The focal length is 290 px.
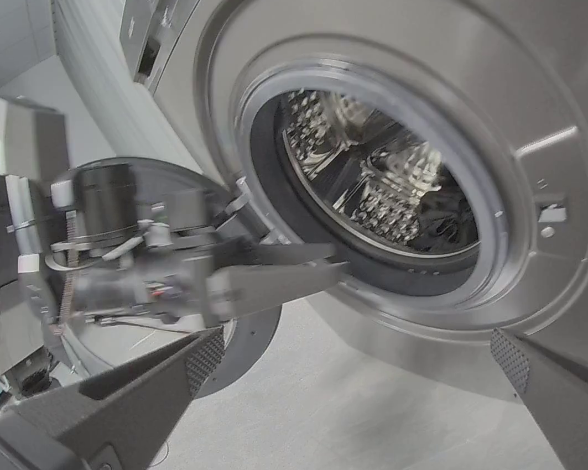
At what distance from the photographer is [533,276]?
18.6 centimetres

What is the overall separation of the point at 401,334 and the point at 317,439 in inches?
14.56

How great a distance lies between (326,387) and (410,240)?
43.6cm

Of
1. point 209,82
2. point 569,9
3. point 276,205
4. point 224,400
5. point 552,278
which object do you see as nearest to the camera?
point 569,9

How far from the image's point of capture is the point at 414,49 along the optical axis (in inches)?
5.26

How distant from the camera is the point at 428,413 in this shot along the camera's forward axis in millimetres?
492

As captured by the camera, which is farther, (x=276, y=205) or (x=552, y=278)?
(x=276, y=205)

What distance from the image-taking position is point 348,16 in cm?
14.3

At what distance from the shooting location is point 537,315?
20.9 centimetres

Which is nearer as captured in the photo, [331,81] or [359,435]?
[331,81]

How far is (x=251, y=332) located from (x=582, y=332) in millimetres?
474

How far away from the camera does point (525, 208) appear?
154 mm

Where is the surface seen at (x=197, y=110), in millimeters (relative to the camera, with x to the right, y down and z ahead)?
(-131, -157, 353)

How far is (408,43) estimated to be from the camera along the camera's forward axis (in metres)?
0.133

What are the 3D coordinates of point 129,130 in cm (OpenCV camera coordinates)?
(-152.4, -88.4, 237.9)

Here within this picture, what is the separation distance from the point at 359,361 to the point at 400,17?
0.725 meters

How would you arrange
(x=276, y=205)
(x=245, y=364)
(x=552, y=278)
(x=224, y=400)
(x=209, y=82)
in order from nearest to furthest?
(x=552, y=278) → (x=209, y=82) → (x=276, y=205) → (x=245, y=364) → (x=224, y=400)

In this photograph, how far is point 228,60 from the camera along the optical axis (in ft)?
0.829

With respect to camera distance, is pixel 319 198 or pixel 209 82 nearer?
pixel 209 82

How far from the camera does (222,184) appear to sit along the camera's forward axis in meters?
0.470

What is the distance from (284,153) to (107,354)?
1.525 ft

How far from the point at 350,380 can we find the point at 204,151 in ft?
1.962

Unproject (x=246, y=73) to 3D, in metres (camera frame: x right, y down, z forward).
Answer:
(-0.051, -0.152, 0.251)
